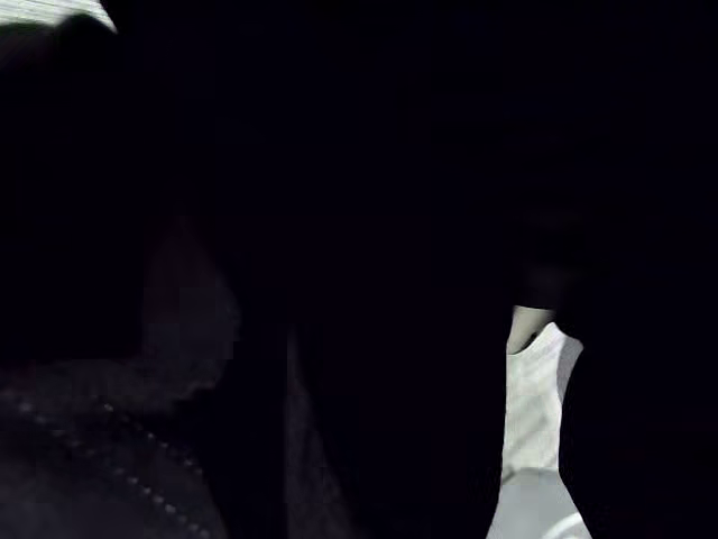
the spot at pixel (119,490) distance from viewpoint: 8.9 cm
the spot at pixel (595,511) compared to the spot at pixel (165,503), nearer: The spot at pixel (165,503)
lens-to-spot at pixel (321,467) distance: 9.1 cm
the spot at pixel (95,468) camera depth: 8.8 cm
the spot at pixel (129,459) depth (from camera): 9.2 cm
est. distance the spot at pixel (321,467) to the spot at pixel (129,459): 5.2 cm
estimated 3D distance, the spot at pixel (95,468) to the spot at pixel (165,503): 2.0 cm
